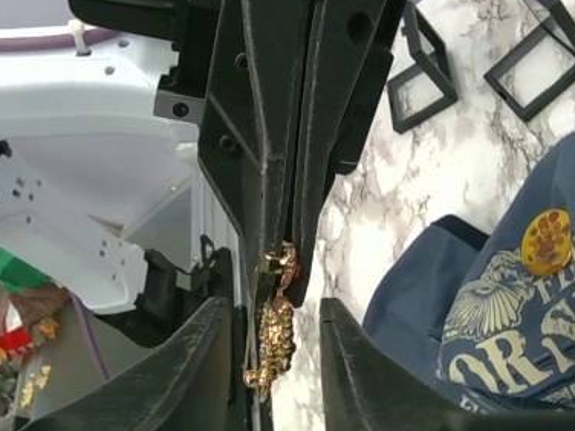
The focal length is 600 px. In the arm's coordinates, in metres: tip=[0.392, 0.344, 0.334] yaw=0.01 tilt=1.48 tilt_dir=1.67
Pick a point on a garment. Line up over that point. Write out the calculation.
Garment: pixel (503, 340)
Where the gripper would land: (287, 314)
Gap right in the picture ~ -0.046 m, ignoring height (the point only appears right of the landing spot because of the viewpoint)
Gap up in the picture ~ 0.080 m, ignoring height (the point only appears below the landing spot because of the viewpoint)
Picture right, in the arm's axes = (cos(yaw), sin(yaw)) = (cos(0.01), sin(0.01)) = (1.000, 0.010)
Picture up, in the arm's axes = (-sin(yaw), cos(yaw)) = (-0.010, 1.000)
Move = gap right * picture right + gap up * picture up = -0.046 * (1.000, 0.010) + 0.080 * (-0.010, 1.000) = (-0.047, 0.080) m
Target = tip + move = (0.392, 0.344) + (-0.047, 0.080) = (0.345, 0.424) m
Distance to move = sqrt((-0.047)**2 + 0.080**2) = 0.093 m
Already lined up (within 0.02 m)? 0.093 >= 0.02, so no
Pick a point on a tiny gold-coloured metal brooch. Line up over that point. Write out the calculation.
Tiny gold-coloured metal brooch: pixel (276, 329)
Where the gripper would land: (287, 314)
Gap right in the picture ~ -0.004 m
Gap up in the picture ~ -0.003 m
Picture right, in the arm's axes = (cos(yaw), sin(yaw)) = (cos(0.01), sin(0.01)) = (1.000, 0.010)
Picture up, in the arm's axes = (-sin(yaw), cos(yaw)) = (-0.010, 1.000)
Move = gap right * picture right + gap up * picture up = -0.004 * (1.000, 0.010) + (-0.003) * (-0.010, 1.000) = (-0.004, -0.003) m
Target = tip + move = (0.392, 0.344) + (-0.004, -0.003) = (0.388, 0.341) m
Distance to move = sqrt((-0.004)**2 + (-0.003)**2) = 0.005 m
Already lined up (within 0.02 m)? 0.005 < 0.02, so yes
